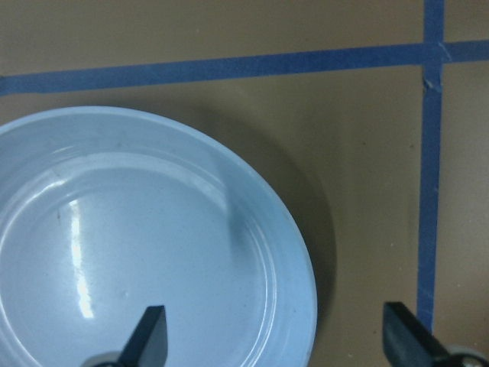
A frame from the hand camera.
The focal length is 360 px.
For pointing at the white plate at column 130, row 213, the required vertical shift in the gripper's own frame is up.
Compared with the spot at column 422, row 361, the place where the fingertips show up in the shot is higher.
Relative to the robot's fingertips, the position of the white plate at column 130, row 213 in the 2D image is higher.
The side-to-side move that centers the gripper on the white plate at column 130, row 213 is 7.2 cm to the left.
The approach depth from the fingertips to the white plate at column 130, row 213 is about 2.8 cm.
